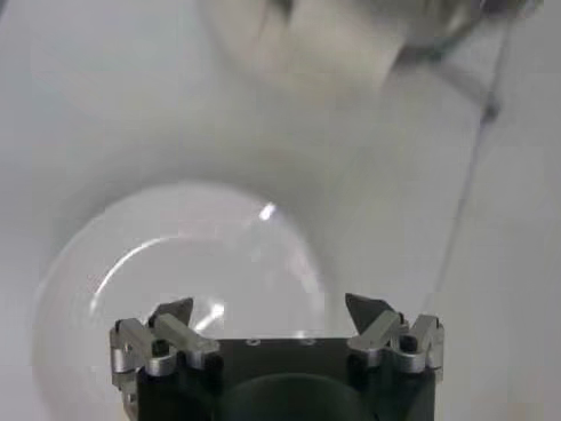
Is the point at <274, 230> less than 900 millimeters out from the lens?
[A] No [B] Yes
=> B
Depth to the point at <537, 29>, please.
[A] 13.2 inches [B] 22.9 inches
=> B
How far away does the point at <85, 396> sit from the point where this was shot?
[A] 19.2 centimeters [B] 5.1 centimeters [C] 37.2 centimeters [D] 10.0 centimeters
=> C
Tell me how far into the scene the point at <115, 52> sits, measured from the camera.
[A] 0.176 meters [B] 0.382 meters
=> B
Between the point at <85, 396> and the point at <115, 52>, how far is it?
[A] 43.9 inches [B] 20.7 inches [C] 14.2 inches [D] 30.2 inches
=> C
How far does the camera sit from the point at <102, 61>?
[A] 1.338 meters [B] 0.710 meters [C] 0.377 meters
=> C
